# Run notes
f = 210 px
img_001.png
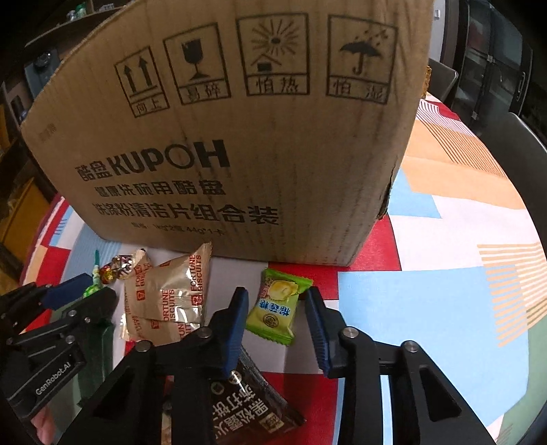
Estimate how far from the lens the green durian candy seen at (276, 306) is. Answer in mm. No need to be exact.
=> 114
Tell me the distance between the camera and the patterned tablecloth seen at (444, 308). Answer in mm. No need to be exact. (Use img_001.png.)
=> 112
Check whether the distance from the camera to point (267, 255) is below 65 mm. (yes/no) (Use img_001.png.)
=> no
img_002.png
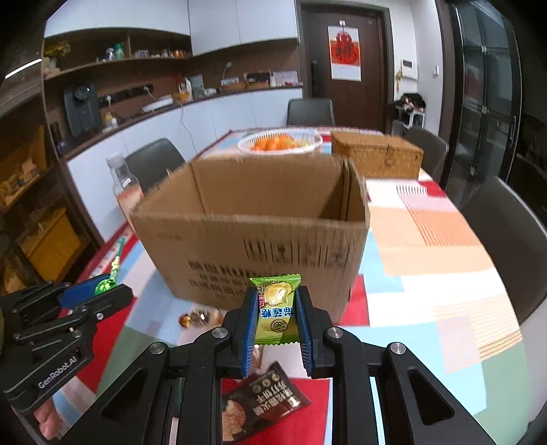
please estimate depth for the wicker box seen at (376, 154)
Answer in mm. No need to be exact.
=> 474
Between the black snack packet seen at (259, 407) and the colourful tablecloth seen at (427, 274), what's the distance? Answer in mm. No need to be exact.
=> 301
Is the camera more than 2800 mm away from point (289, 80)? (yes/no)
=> no
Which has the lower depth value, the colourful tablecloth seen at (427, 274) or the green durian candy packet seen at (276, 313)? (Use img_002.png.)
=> green durian candy packet
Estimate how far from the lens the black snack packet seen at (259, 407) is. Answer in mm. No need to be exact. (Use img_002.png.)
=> 156
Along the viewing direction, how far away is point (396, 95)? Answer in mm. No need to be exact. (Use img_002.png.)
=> 1600
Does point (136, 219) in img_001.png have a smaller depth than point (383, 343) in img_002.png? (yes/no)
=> yes
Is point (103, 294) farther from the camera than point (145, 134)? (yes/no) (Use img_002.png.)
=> no
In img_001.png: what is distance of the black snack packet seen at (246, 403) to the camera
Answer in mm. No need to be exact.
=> 83
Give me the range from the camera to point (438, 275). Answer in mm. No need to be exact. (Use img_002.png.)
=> 265
